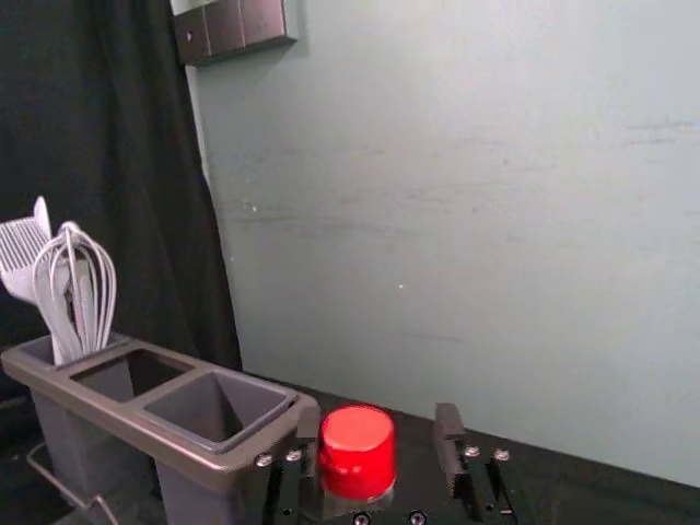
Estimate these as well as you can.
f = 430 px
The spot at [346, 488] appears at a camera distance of 169 millimetres.
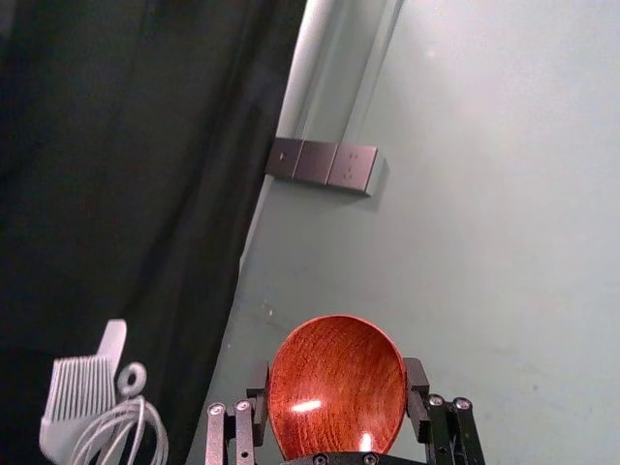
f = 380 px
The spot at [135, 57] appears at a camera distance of 691 millimetres.
